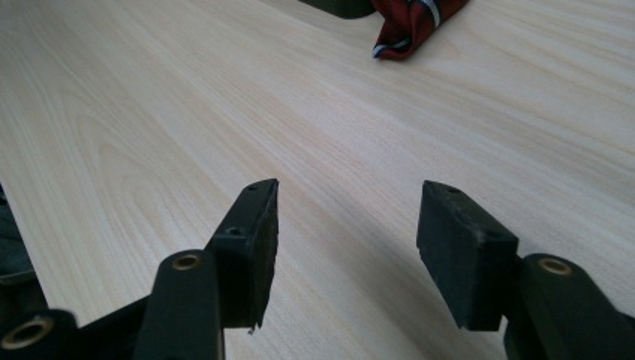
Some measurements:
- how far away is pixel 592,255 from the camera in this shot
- 12cm.
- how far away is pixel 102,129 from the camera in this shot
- 22cm.
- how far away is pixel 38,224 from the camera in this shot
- 20cm.
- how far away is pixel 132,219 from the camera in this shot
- 18cm.
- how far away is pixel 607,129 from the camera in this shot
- 13cm.
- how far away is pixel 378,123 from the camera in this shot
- 16cm.
